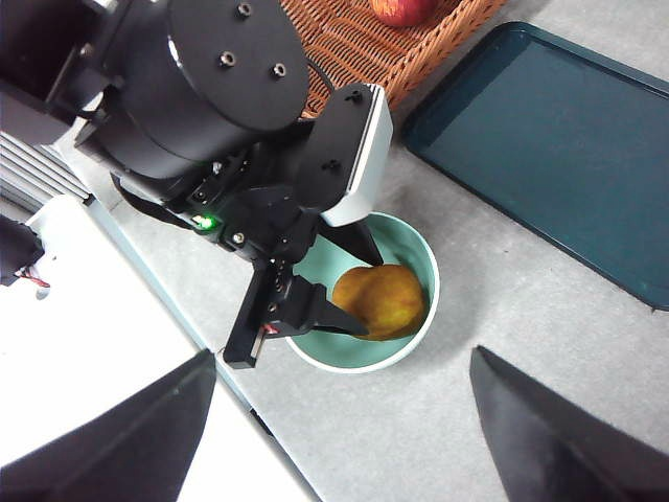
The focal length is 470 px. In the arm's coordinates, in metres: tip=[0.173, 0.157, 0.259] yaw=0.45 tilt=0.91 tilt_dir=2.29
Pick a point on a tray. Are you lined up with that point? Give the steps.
Tray: pixel (555, 145)
Where the gripper would land if lowered vertically: (453, 451)
Offset right in the image ~ 0.107 m
Offset up in the image ~ 0.226 m
Image right, in the arm's axes = (cos(yaw), sin(yaw)) = (cos(0.45), sin(0.45)) = (0.900, 0.435)
Image up, in the arm's axes = (-sin(yaw), cos(yaw)) = (-0.435, 0.900)
Move = offset right * image right + offset up * image up = 0.107 * (0.900, 0.435) + 0.226 * (-0.435, 0.900) = (-0.002, 0.250) m
New position = tip + move = (0.173, 0.157) + (-0.002, 0.250) = (0.171, 0.407) m
Distance to move = sqrt((-0.002)**2 + 0.250**2) = 0.250 m
Lined up (within 0.02 m)? 0.250 >= 0.02, so no
